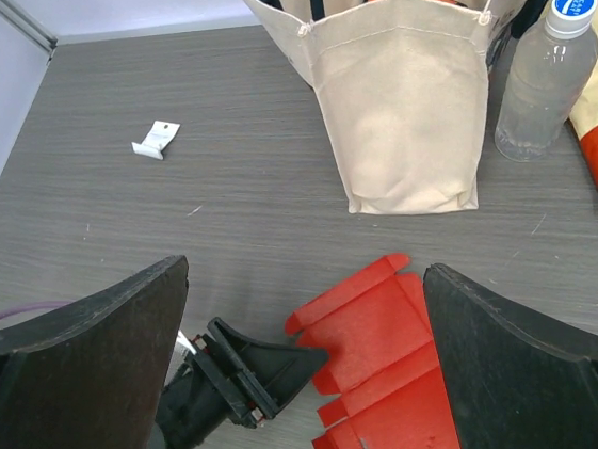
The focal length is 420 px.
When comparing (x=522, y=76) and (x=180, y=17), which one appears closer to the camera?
(x=522, y=76)

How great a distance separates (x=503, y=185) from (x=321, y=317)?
0.257 m

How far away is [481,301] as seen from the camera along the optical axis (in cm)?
10.2

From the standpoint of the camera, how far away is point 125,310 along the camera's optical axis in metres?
0.103

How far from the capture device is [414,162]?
0.420 meters

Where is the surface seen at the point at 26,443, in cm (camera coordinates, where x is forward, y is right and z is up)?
(7.1, -4.5, -3.6)

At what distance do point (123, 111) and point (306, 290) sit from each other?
456mm

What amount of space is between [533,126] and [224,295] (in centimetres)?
39.9

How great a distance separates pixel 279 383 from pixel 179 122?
44.6 centimetres

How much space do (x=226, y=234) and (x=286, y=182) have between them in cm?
10.5

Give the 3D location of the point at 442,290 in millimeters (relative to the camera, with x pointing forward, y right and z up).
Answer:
(127, 44, -20)

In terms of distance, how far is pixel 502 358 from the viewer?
0.088m

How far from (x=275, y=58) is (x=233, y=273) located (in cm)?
33.7

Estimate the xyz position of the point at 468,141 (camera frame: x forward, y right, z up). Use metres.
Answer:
(0.371, 0.154, 0.075)

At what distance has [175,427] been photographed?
13.82 inches

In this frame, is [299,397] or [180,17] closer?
[299,397]

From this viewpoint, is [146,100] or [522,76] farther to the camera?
[146,100]

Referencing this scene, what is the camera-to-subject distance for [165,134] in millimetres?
653

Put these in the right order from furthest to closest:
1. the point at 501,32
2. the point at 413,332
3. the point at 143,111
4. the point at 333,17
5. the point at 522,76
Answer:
the point at 143,111 > the point at 413,332 > the point at 522,76 > the point at 501,32 > the point at 333,17

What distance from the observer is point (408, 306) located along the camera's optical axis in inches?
17.93

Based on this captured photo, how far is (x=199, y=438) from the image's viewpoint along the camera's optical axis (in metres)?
0.360

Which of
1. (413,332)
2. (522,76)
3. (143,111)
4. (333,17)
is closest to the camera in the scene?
(333,17)

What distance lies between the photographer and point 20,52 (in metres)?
0.816
